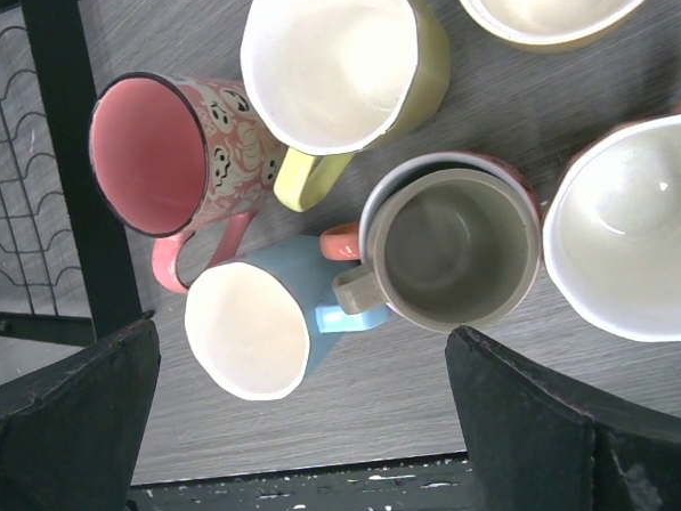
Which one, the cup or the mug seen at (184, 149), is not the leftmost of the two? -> The cup
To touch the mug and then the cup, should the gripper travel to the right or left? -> Right
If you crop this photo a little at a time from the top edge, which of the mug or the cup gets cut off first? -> The cup
